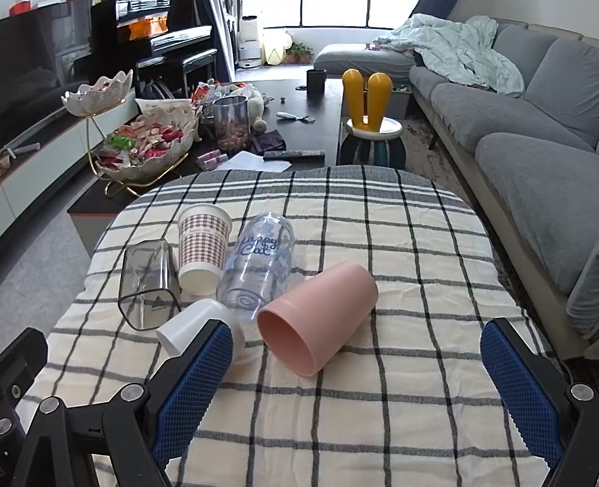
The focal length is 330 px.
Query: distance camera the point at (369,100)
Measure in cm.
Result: 129.4 centimeters
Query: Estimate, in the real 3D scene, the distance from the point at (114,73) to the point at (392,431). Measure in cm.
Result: 272.4 centimeters
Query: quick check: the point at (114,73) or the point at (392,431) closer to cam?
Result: the point at (392,431)
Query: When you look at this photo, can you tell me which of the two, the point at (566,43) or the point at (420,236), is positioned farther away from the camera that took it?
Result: the point at (566,43)
